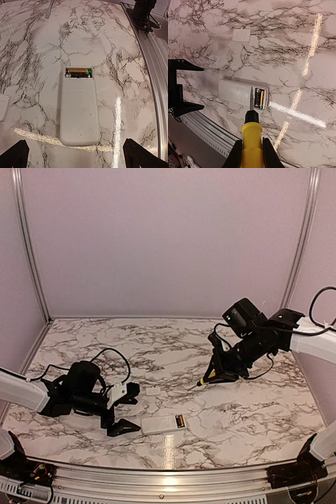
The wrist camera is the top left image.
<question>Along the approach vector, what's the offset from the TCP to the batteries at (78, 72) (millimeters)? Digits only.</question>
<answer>129</answer>
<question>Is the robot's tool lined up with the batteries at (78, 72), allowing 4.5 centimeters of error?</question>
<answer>Yes</answer>
